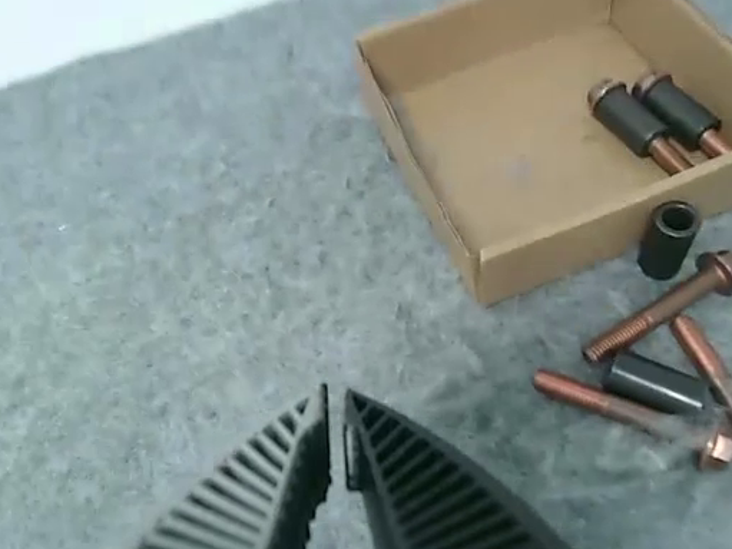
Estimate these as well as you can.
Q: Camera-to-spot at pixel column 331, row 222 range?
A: 30.1cm.
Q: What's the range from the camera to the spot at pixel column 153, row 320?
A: 29.3cm.
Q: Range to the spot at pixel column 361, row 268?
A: 28.6cm.
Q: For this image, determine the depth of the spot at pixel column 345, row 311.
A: 27.6cm.
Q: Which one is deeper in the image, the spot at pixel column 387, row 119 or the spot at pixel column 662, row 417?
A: The spot at pixel column 387, row 119.
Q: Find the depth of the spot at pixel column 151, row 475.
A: 25.6cm.
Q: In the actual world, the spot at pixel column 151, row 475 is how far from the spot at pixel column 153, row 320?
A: 6.9cm.
